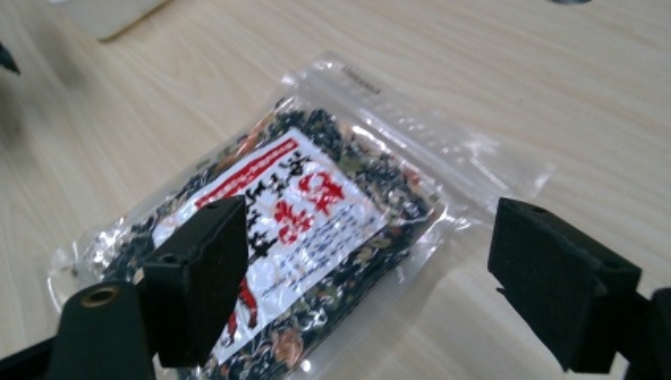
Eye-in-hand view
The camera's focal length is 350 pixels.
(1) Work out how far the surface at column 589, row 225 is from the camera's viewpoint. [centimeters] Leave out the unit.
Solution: 19.2
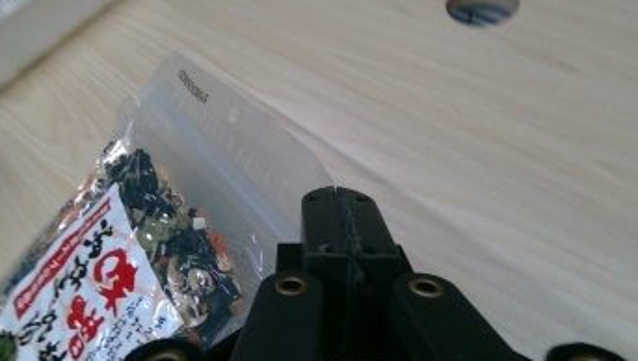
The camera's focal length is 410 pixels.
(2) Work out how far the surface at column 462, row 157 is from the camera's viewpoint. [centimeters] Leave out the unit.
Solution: 24.0
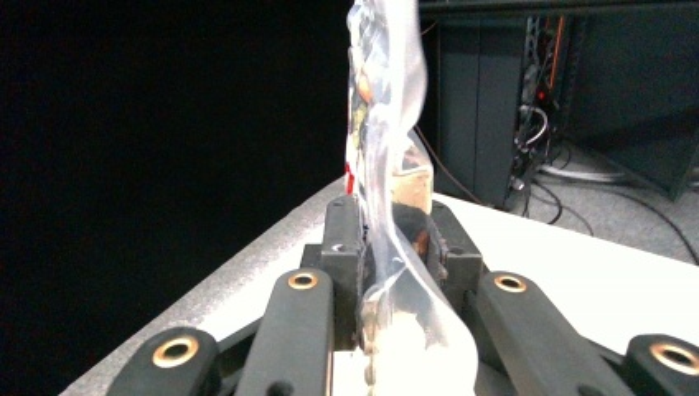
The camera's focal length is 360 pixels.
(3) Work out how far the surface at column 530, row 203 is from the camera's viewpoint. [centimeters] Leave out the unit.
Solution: 144.0
